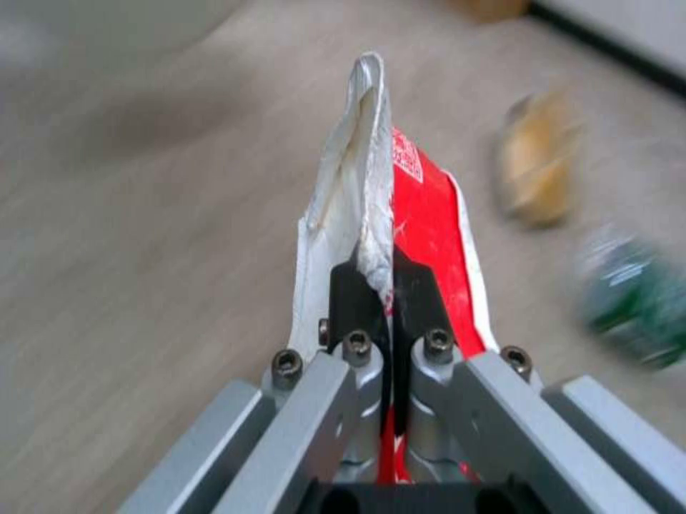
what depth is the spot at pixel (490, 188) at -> Approx. 16 inches
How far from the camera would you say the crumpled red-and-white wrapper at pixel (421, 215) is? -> Approx. 7 inches
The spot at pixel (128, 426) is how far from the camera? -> Approx. 7 inches
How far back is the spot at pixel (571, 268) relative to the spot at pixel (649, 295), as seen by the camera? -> Approx. 3 inches
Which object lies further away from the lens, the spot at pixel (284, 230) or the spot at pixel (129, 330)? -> The spot at pixel (284, 230)
